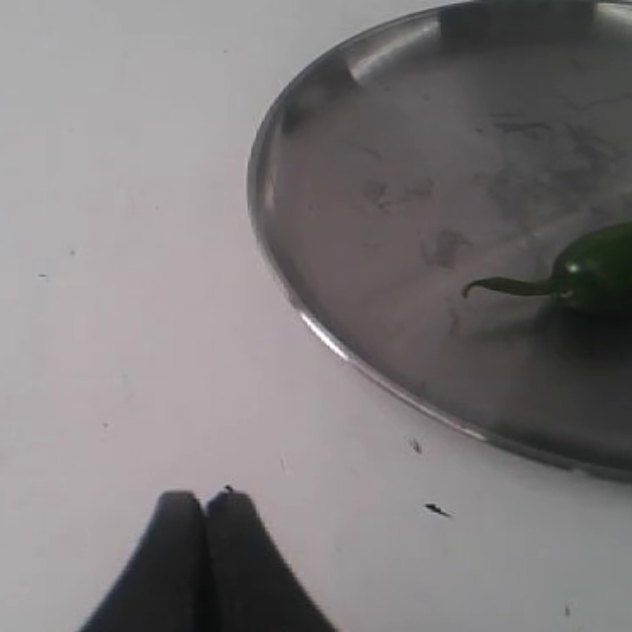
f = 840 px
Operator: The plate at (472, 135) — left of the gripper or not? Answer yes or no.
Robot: no
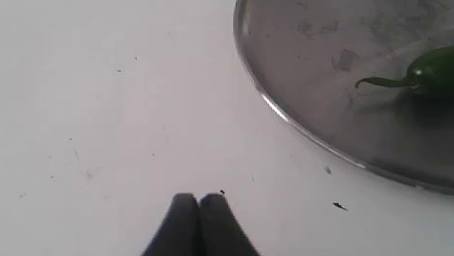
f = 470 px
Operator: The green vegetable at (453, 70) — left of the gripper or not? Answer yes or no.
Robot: no
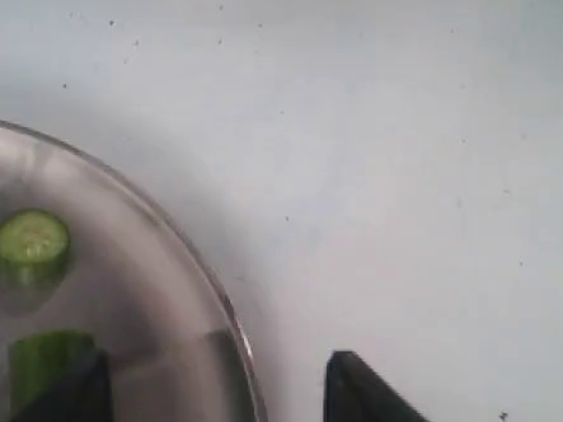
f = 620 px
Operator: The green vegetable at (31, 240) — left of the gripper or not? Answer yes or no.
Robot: yes
